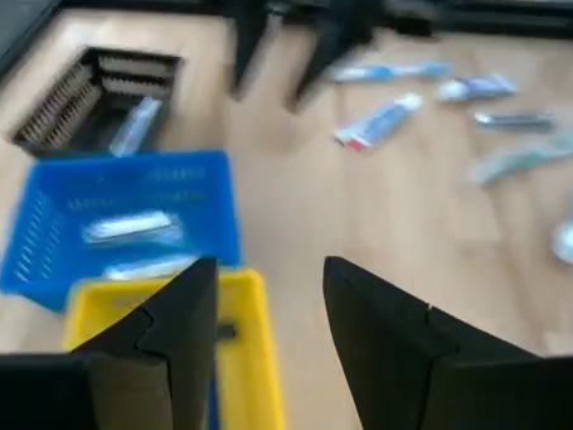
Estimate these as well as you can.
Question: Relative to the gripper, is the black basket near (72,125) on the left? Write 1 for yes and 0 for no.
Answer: 1

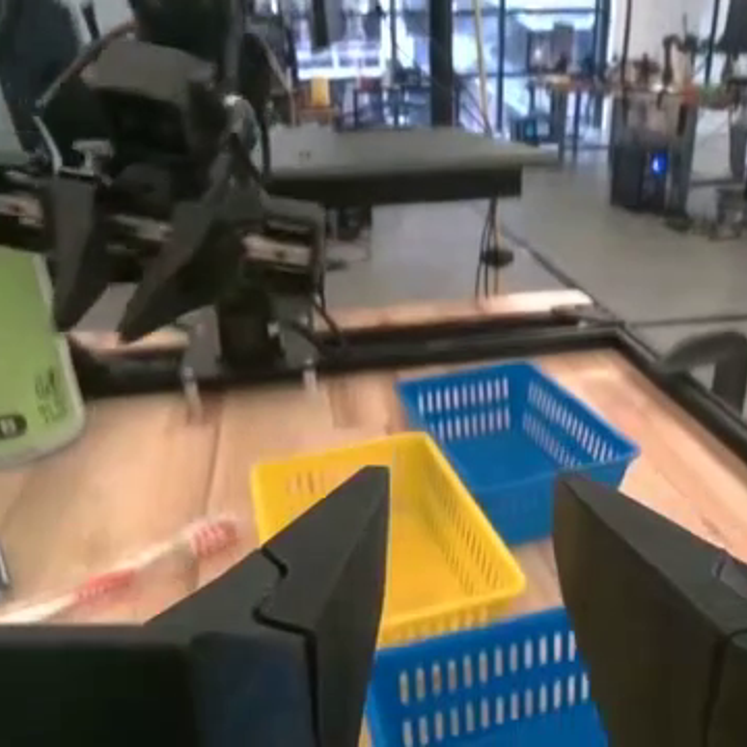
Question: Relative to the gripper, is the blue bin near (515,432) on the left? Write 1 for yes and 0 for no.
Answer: 0

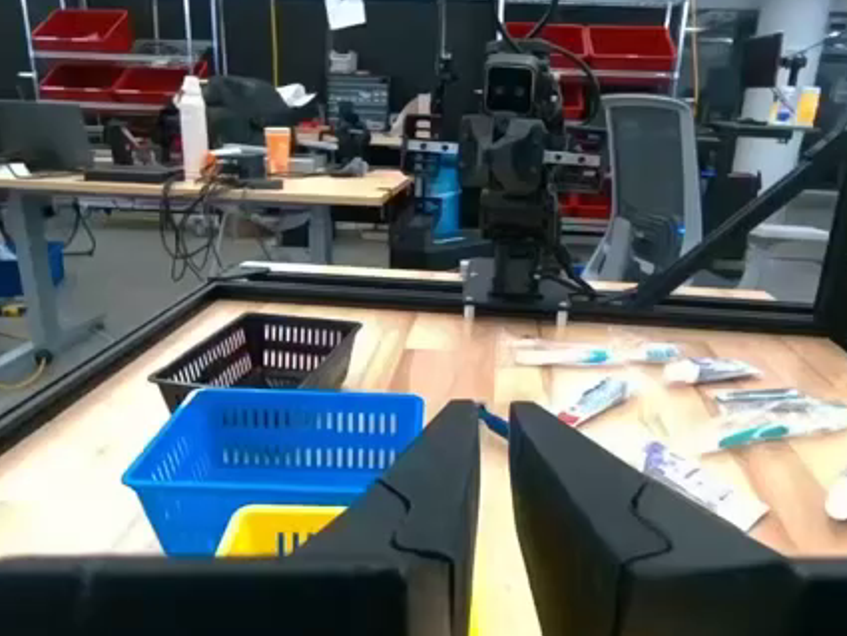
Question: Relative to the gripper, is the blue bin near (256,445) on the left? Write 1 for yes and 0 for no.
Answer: 1

